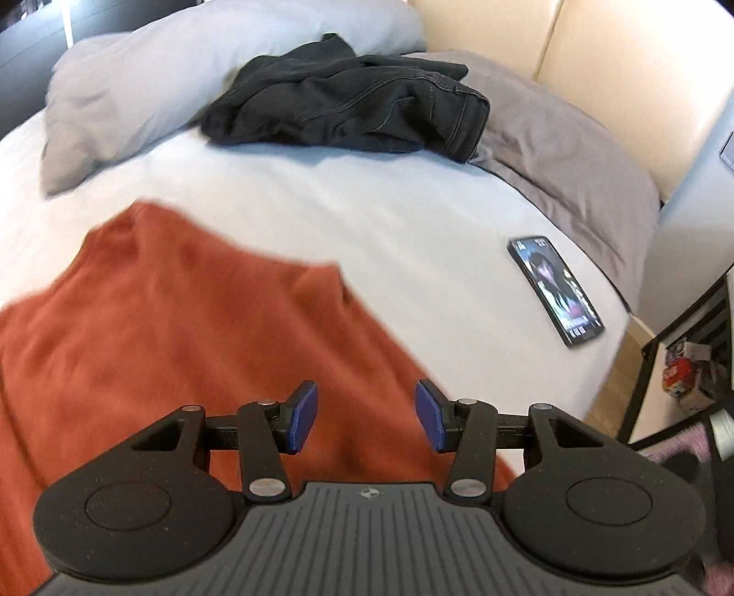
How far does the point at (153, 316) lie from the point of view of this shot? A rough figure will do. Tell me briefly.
Roughly 24 centimeters from the viewpoint.
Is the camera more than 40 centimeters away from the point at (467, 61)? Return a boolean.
True
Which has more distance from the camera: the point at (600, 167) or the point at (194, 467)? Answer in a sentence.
The point at (600, 167) sits farther back.
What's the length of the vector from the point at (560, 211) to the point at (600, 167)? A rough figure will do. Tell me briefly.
roughly 12 centimeters
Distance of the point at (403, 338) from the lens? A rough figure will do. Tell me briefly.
Somewhere near 31 centimeters.
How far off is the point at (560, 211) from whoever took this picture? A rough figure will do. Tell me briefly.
43 centimeters from the camera.
